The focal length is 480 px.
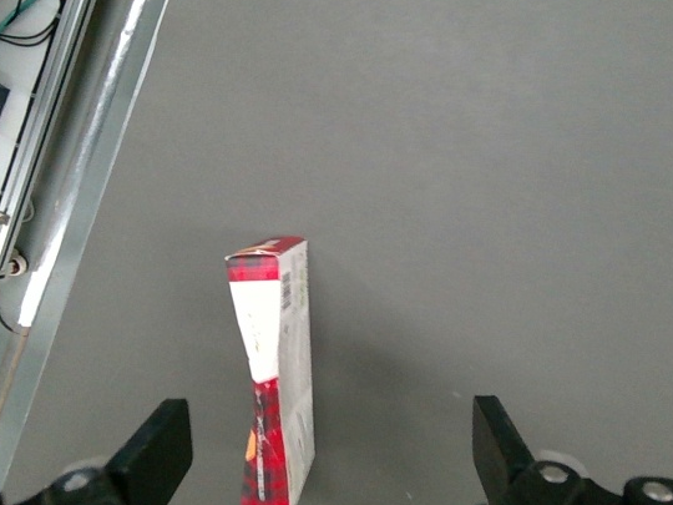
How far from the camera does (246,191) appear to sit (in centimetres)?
45.7

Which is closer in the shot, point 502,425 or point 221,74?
point 502,425

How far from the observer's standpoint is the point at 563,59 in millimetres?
392

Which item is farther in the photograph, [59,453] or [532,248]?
[59,453]

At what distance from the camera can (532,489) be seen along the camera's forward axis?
0.318ft

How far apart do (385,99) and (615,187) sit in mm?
212

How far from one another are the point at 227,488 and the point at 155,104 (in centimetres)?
38.9

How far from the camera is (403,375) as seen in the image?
45.6 centimetres

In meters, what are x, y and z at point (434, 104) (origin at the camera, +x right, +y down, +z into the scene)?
(0.086, -0.129, 0.416)

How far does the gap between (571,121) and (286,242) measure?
26.6cm

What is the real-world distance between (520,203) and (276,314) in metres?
0.231

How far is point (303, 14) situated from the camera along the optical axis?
0.425 m

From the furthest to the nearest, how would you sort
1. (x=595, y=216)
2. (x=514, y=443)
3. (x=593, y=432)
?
(x=593, y=432), (x=595, y=216), (x=514, y=443)

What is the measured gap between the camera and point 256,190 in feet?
1.494

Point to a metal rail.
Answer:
(74, 165)

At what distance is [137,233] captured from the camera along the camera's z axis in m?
0.482

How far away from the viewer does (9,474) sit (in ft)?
1.793

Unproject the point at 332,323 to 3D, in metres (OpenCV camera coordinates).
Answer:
(-0.004, 0.067, 0.461)
